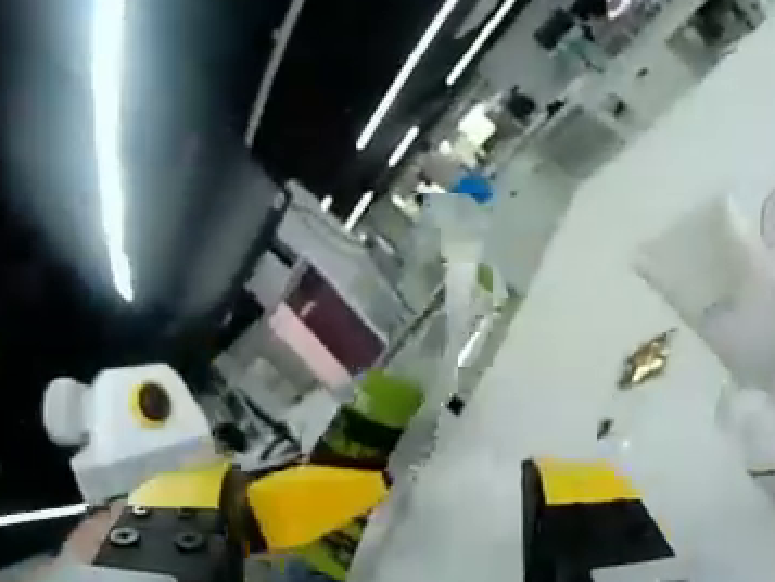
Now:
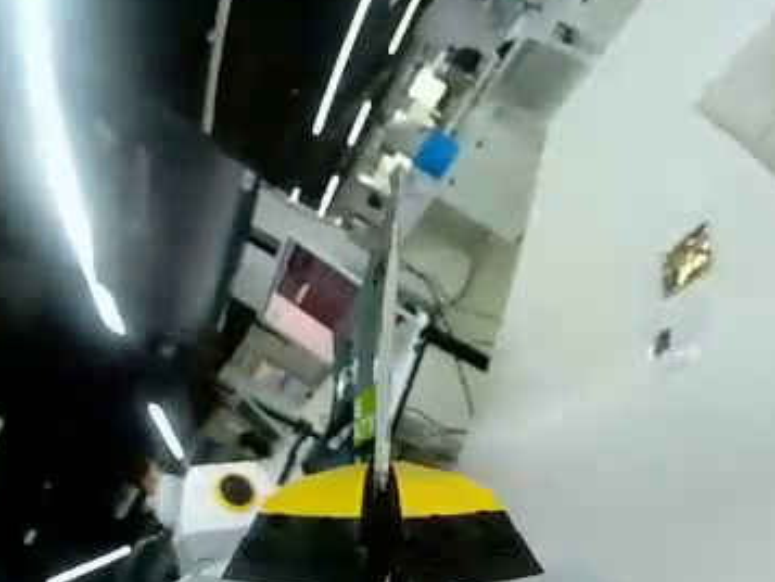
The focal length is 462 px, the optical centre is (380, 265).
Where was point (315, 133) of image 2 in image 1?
[359, 147]
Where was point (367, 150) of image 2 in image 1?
[406, 174]
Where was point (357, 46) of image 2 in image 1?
[416, 70]
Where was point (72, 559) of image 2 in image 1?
[28, 503]
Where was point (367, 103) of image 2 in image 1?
[415, 128]
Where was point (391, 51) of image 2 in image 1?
[449, 82]
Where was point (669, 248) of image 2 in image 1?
[635, 346]
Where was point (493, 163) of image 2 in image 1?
[521, 216]
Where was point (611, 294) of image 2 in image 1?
[577, 374]
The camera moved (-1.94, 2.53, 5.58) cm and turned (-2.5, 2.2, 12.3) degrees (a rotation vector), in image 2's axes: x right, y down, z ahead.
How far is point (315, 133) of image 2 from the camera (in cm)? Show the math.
In image 1: (359, 147)
Lens distortion: small
With the camera's turn undone = (359, 147) rotated by (2.5, -2.2, -12.3) degrees = (314, 134)
Shift in x = 314 - 315 = -1 px, too small to triangulate
Depth by eye ≈ 502.4 cm
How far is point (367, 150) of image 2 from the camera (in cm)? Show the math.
In image 1: (406, 174)
Lens distortion: small
With the camera's turn undone = (406, 174) rotated by (2.5, -2.2, -12.3) degrees = (366, 151)
Shift in x = 366 - 367 = -1 px, too small to triangulate
Depth by eye ≈ 503.4 cm
